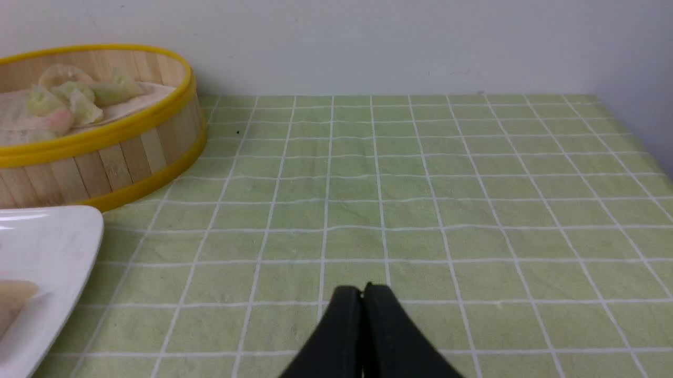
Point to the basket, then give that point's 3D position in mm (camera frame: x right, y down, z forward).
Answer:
[105,152], at (-197, -37, 393)

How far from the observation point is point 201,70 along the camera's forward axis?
1.976 feet

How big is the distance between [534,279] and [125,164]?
341mm

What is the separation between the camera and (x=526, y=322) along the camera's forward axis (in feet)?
1.019

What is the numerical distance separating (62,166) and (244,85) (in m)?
0.277

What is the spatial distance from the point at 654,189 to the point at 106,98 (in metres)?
0.556

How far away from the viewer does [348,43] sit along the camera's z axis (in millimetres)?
576

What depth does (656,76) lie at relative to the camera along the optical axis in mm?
589

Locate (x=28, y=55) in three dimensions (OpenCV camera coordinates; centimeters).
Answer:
(-36.1, -16.2, 54.1)

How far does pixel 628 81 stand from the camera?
1.954 feet

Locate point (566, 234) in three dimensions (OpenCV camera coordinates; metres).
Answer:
(0.175, 0.030, 0.381)

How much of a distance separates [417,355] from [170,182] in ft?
1.342

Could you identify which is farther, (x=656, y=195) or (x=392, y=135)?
(x=392, y=135)

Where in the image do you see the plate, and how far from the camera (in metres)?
(53, 235), 0.371 metres

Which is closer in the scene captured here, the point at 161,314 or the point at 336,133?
the point at 161,314

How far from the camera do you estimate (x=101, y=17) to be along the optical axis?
0.566 m

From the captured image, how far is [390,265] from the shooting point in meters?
0.354

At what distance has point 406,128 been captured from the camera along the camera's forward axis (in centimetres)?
53.5

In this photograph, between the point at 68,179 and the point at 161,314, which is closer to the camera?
the point at 161,314
